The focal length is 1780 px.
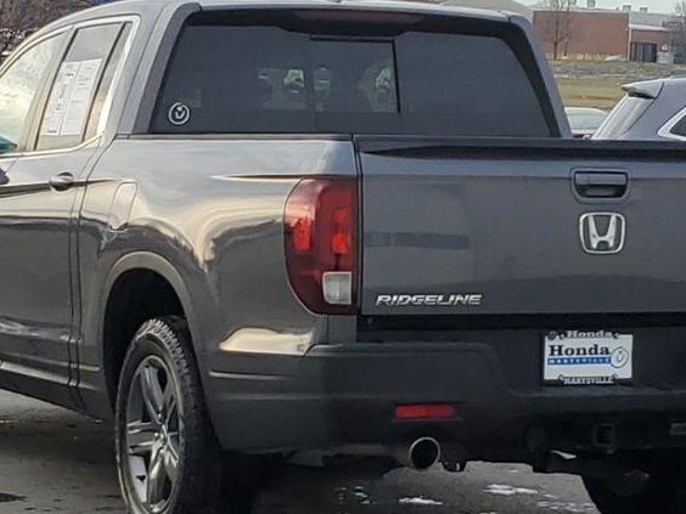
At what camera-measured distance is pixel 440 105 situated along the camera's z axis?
23.1 feet

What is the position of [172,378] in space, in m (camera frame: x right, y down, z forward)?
(-0.56, 0.40, 5.87)

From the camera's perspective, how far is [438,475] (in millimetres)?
7712

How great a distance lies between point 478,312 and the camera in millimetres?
5329

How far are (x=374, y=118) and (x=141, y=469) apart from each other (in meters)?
1.67

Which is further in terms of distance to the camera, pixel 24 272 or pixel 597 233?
pixel 24 272

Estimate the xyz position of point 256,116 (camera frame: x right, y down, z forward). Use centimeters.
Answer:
(-33, -53, 672)

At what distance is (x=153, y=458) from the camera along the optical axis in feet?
20.1

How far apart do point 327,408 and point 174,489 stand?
0.88 m

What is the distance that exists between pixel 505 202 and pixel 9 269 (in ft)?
8.61

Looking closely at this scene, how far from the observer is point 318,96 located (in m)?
6.82

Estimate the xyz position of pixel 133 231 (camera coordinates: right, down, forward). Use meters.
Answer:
(-0.72, -0.09, 6.11)

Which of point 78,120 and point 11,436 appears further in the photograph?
point 11,436

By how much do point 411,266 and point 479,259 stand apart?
22 centimetres

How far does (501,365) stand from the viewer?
5350 millimetres

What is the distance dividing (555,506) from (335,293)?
234cm

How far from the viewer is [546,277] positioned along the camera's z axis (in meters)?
5.38

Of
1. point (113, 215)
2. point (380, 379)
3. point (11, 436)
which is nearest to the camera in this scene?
point (380, 379)

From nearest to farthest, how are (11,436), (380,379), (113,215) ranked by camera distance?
(380,379) < (113,215) < (11,436)

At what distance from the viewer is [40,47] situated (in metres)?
7.62

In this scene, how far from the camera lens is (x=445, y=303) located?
5276 millimetres

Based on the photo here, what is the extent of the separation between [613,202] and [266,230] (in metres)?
1.07
